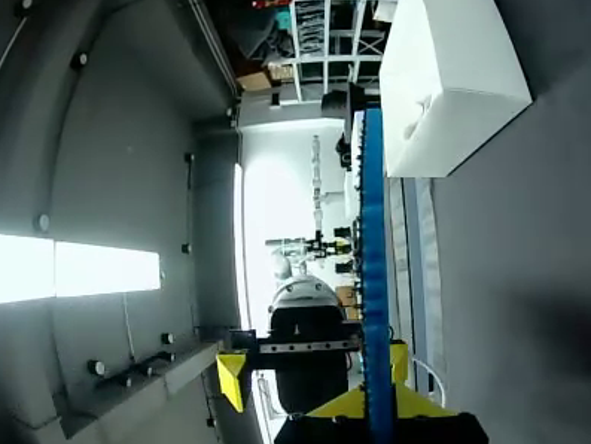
When you look at this picture and think about how far things are from the camera, which would you say is nearer, point 247,195 or point 462,319?
=> point 462,319
Give the depth of point 299,188 relative to the camera. [metres]
=> 4.86 m
Which of point 570,51 or point 176,109 is the shorter distance from the camera?
=> point 570,51
What's the z-distance of point 441,93 from the camera, in metres?
=> 0.34 m
Can you estimate how far point 462,319 is from point 189,277, in metres?
=> 4.67 m
Give an estimate of the distance between point 441,93 and point 570,51. [metres]
=> 0.18 m
Tell me if point 189,277 is nearer to the camera than 11 m. Write 1 for yes and 0 for no.
=> 1
Work out how far point 176,109 is from point 247,195. [metres]
=> 1.89 m
